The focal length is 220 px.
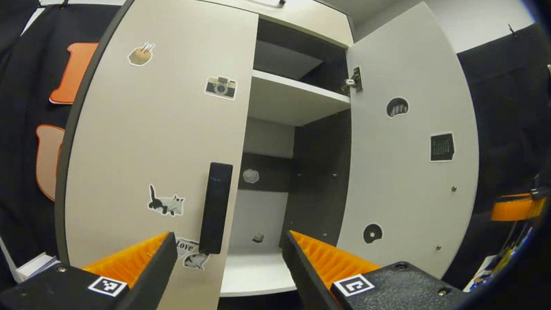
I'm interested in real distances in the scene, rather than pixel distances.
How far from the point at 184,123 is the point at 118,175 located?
0.132 m

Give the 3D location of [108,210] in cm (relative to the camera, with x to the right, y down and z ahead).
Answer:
(-22.8, 10.2, 23.7)

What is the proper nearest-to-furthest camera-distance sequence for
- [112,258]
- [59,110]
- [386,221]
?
[112,258], [386,221], [59,110]

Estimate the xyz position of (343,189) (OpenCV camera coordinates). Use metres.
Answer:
(0.151, 0.088, 0.465)

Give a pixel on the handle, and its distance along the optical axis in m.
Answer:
(216, 206), 0.275 m

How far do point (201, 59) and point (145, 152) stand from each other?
7.54 inches

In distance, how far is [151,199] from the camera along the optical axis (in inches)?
10.52

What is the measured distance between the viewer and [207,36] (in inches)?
12.34

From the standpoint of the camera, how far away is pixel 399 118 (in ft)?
1.073

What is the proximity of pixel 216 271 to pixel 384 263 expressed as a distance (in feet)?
0.906

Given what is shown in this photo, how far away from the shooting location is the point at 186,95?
29.5 centimetres

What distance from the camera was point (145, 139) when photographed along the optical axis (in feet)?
0.874

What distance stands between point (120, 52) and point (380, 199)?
0.517m

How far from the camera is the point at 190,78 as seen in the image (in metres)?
0.299

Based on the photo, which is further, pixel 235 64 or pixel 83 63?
pixel 83 63

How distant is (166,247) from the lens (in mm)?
120

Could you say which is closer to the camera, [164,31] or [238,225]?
[164,31]

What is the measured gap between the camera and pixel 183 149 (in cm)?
29.1
